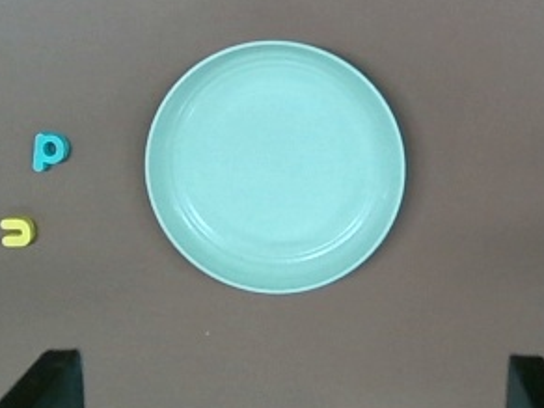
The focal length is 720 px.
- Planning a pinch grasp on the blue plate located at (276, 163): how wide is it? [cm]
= 19.8
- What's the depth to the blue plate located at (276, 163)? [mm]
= 570
